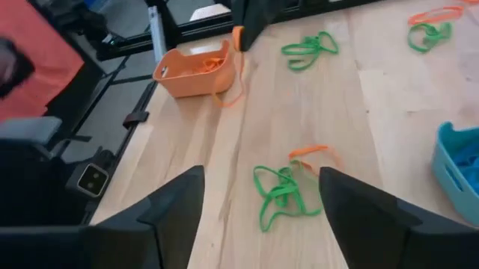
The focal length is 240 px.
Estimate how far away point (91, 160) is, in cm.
40.5
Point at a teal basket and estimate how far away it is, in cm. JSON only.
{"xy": [453, 141], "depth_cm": 25.8}
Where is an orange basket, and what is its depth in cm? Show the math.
Location: (183, 85)
Endpoints: (154, 78), (233, 64)
Apparent size = sqrt((233 - 154)**2 + (78 - 64)**2) = 80 px
Real size ~ 16.0 cm
Depth = focal length * real size / apparent size = 240 * 16.0 / 80 = 48.0 cm
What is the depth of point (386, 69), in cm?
38.5
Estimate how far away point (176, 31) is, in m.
0.63
